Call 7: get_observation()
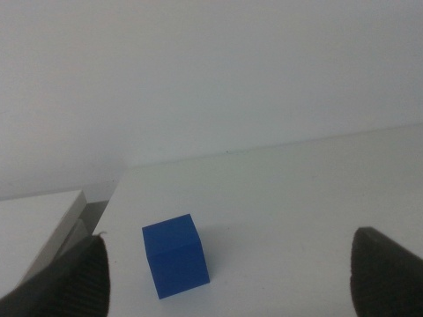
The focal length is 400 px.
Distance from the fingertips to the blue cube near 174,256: 0.25 metres.
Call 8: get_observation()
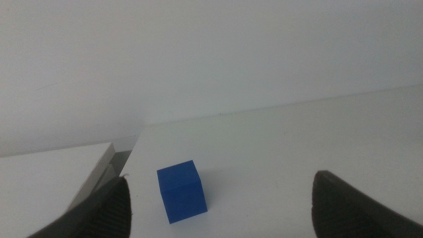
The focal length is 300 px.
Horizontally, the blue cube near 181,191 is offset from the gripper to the left.
